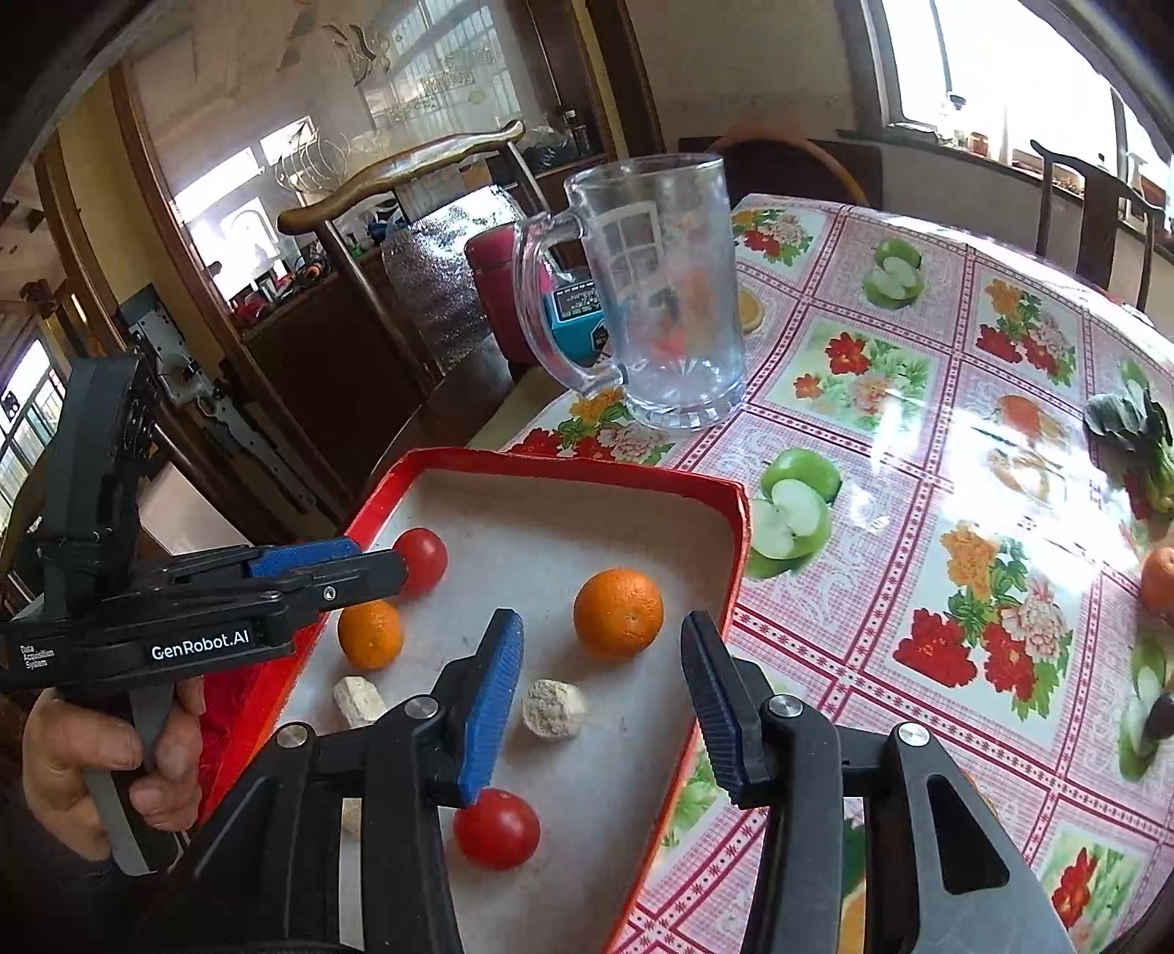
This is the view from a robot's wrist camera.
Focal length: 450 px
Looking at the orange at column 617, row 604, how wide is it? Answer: approx. 1.4 inches
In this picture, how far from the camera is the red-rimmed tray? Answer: approx. 9.2 inches
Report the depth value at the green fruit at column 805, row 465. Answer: approx. 8.8 inches
